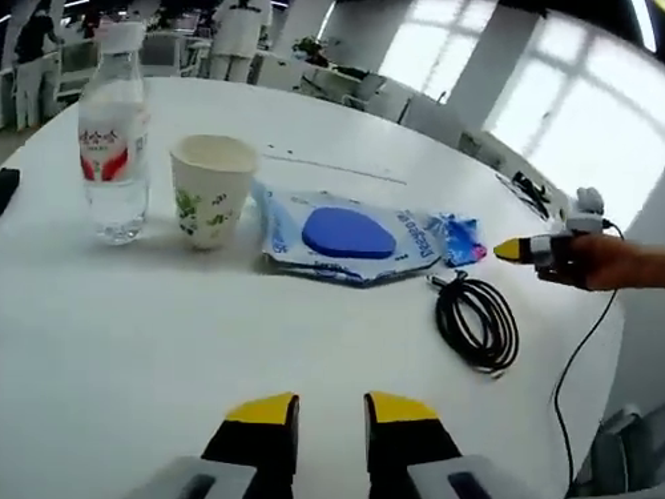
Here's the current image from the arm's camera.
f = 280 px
Q: The spot at <555, 174> is less than 0.8 m from camera, true?
A: no
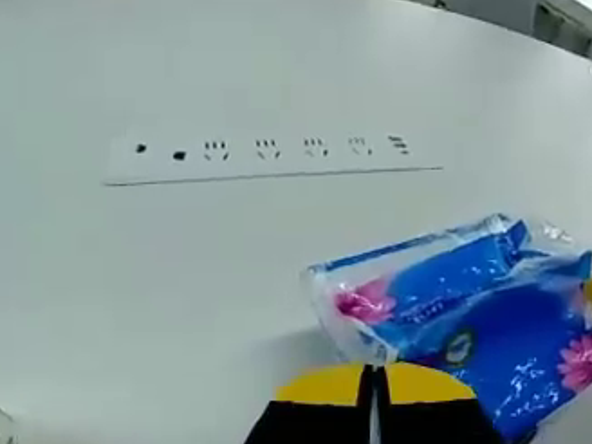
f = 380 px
Q: The spot at <224, 343> is less than 0.4 m from camera, true?
A: yes
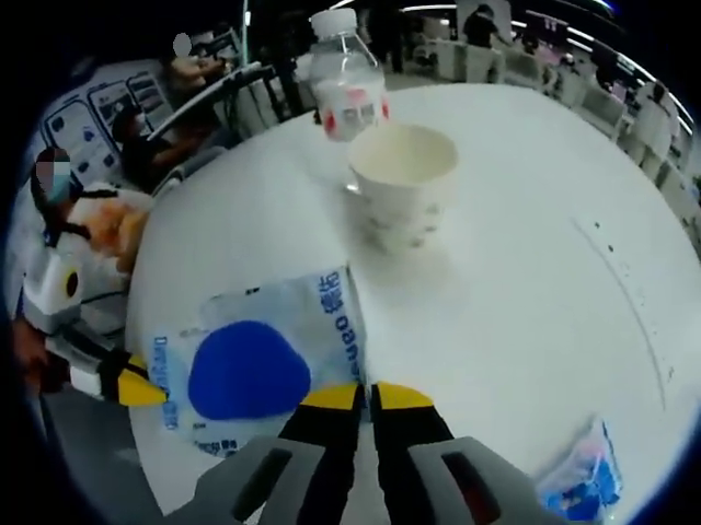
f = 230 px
Q: The spot at <321, 312> is less than 0.07 m from camera, true?
A: no
